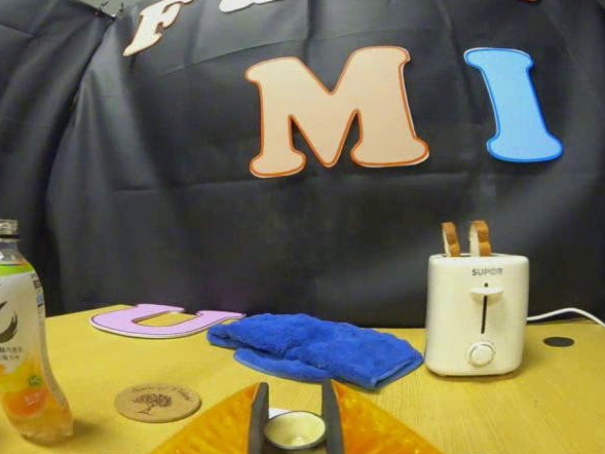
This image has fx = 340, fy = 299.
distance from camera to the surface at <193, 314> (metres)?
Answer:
0.859 metres
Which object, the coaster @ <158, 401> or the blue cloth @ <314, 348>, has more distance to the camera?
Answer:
the blue cloth
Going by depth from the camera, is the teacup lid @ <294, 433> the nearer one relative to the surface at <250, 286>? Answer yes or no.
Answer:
yes
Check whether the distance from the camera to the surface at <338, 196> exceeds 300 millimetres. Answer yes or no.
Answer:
yes
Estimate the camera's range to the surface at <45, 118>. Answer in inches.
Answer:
33.6 inches
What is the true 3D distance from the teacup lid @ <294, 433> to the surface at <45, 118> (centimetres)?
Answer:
130.0 centimetres
